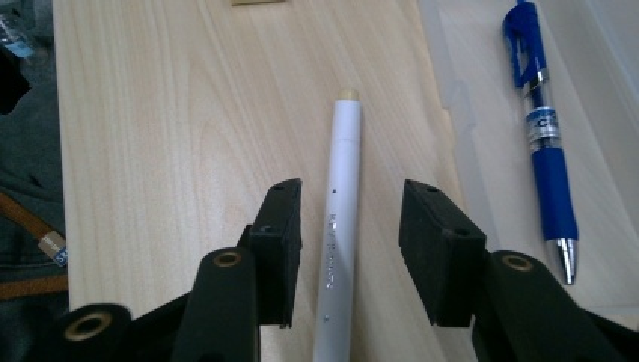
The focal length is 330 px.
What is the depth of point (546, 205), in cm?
12.9
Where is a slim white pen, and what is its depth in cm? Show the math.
Location: (341, 227)
Edge pixels: (326, 225), (356, 227)
Size in pixels = √((356 - 326)² + (227 - 225)²) = 30 px
Real size ≈ 1.2 cm
Distance from the camera = focal length · real size / size in pixels = 330 · 1.2 / 30 = 13.2 cm
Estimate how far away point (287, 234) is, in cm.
7.5
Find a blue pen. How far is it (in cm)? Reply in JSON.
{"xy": [544, 144], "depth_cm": 13.7}
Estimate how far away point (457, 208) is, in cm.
8.0
